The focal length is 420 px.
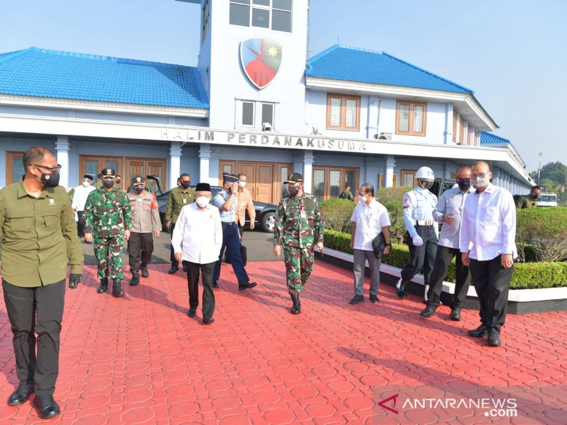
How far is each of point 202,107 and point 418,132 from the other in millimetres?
10842

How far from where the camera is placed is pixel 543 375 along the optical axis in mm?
4040

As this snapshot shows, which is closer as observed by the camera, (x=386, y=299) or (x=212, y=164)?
(x=386, y=299)

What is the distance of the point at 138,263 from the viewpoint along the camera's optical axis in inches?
292

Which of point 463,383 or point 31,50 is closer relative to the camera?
point 463,383

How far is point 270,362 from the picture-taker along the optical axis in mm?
4213

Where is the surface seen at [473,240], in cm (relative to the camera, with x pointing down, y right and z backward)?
(34, 225, -503)

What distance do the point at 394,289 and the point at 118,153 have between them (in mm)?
14122

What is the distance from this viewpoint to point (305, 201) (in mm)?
6003

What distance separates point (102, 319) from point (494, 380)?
4605 millimetres

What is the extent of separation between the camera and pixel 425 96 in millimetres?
20756

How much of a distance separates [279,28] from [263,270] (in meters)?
13.8

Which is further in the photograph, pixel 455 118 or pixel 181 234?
pixel 455 118

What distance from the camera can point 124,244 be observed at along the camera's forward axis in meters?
11.3

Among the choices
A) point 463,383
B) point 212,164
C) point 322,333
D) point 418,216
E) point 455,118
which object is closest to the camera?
point 463,383

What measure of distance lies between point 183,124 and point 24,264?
16055 mm

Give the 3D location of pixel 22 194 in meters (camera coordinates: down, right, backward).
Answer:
(-0.14, -2.01, -3.22)

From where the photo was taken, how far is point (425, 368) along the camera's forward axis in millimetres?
4128

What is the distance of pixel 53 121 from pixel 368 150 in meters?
12.7

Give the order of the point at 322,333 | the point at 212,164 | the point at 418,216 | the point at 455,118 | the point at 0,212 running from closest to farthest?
the point at 0,212 < the point at 322,333 < the point at 418,216 < the point at 212,164 < the point at 455,118

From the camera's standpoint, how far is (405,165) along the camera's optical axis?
21477mm

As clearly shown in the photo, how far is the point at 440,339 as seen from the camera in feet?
16.3

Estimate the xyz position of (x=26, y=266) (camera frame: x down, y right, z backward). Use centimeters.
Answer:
(42, -198, -321)
